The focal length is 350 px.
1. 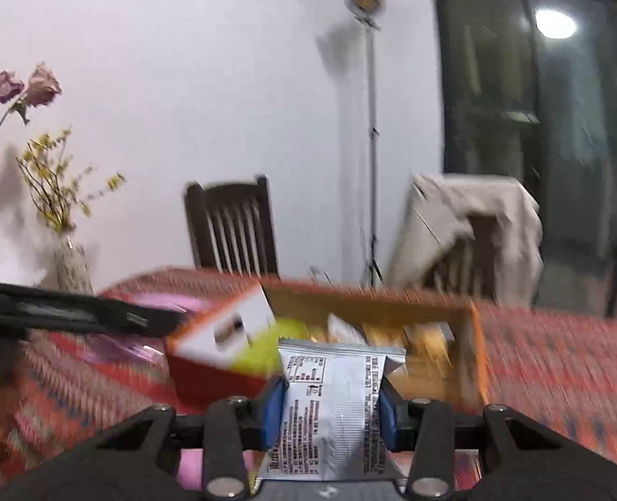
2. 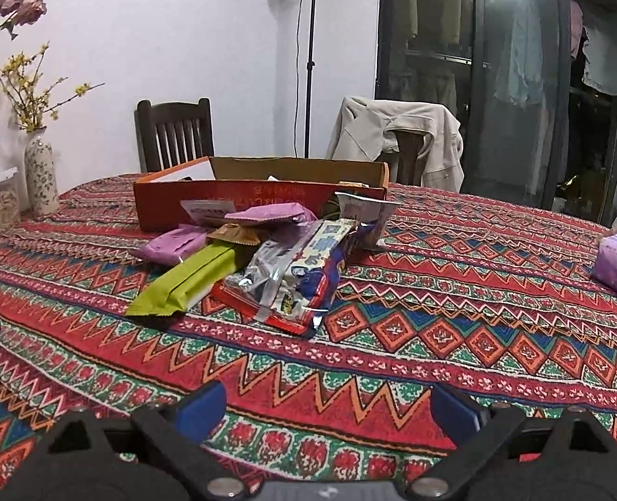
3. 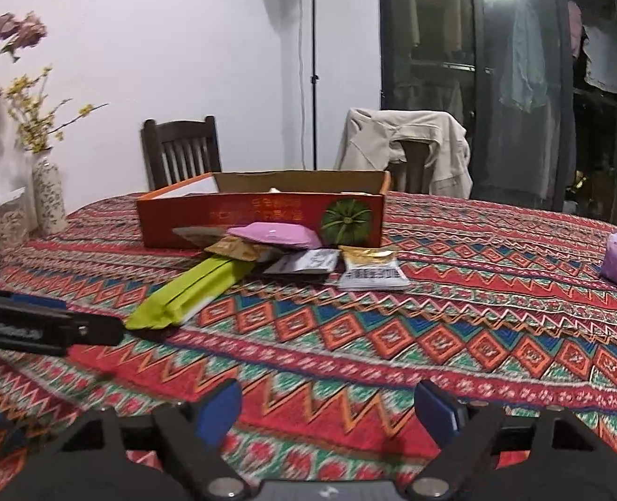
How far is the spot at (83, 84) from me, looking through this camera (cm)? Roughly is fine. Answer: roughly 74 cm
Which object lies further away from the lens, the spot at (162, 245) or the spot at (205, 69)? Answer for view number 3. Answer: the spot at (205, 69)
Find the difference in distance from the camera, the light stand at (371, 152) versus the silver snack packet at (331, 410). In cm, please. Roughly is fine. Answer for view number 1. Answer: roughly 156 cm
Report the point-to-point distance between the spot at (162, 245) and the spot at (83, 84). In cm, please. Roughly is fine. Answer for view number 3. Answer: roughly 71 cm
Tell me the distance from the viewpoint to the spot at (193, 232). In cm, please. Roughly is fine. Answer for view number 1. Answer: roughly 100 cm
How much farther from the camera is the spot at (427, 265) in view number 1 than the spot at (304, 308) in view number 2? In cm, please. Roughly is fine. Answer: 97 cm
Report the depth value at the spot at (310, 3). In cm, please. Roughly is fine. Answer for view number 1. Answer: roughly 151 cm
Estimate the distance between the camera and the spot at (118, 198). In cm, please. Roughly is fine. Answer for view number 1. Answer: roughly 78 cm
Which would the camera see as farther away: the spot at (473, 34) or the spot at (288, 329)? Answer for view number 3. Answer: the spot at (473, 34)
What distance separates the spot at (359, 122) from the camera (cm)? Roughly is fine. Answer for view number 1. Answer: roughly 187 cm
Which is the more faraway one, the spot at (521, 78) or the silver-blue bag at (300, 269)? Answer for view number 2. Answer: the spot at (521, 78)
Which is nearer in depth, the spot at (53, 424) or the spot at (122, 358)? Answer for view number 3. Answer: the spot at (53, 424)
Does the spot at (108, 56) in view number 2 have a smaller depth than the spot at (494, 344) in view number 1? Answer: no
